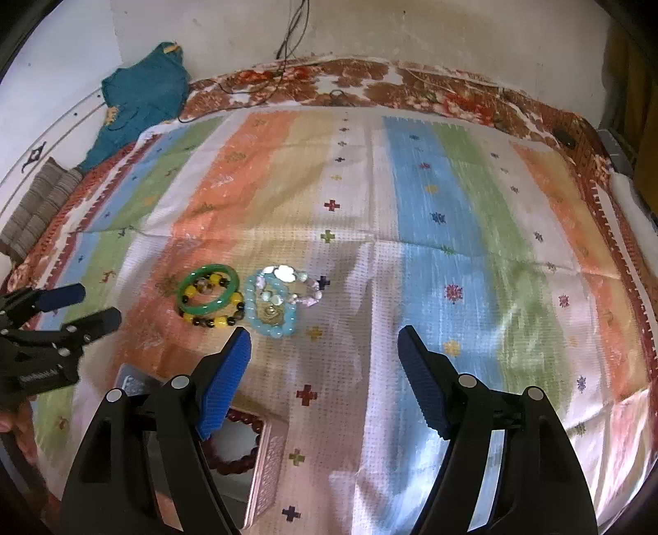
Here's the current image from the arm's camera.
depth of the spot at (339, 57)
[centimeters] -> I'd estimate 61.8 centimeters.
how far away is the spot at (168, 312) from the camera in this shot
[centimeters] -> Approximately 24.6 centimeters.
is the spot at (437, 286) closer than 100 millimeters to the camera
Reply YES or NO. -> NO
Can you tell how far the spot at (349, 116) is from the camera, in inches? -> Its depth is about 19.1 inches.
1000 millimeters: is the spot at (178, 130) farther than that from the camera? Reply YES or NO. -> NO
